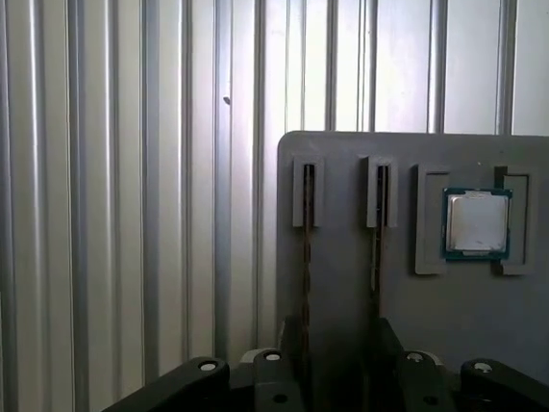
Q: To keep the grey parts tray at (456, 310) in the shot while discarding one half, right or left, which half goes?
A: left
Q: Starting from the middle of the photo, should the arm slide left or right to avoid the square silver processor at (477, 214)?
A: left
